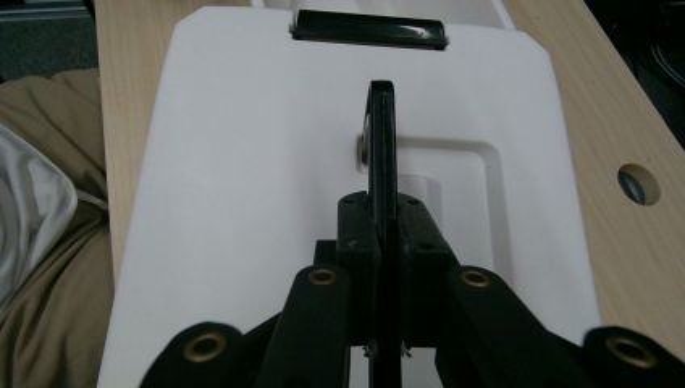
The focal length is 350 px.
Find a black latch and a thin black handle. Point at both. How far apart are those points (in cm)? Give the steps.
Black latch: pixel (367, 29), depth: about 14.3 cm
Thin black handle: pixel (380, 136), depth: about 9.6 cm
Gap across the image: about 5.1 cm
Depth gap = 14.3 - 9.6 = 4.7 cm
Straight-line distance = sqrt(gap across the image^2 + depth gap^2) = sqrt(5.1^2 + 4.7^2) = 6.9 cm
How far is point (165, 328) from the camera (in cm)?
9.5
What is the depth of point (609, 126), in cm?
40.1
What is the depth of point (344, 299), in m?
0.06
